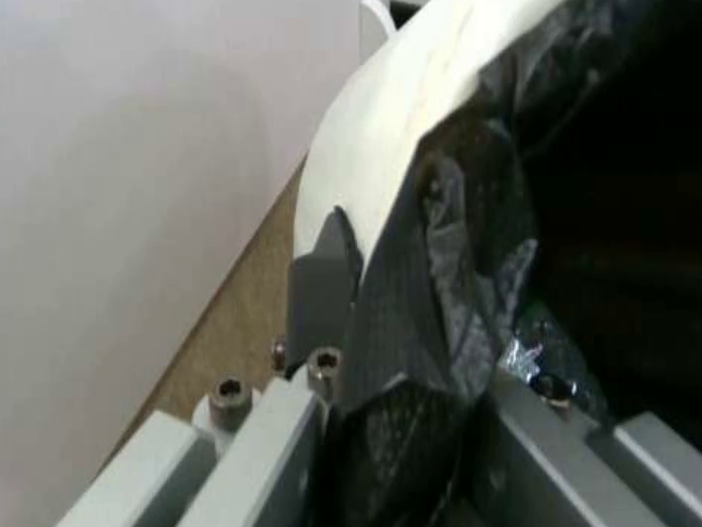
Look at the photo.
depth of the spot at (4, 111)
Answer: The depth is 26.1 cm.
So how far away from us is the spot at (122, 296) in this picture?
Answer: The spot at (122, 296) sits about 38.2 cm away.
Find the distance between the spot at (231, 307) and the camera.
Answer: 52.2 cm, roughly.
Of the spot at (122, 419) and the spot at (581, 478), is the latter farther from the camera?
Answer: No
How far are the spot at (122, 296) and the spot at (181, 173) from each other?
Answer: About 9.3 cm.
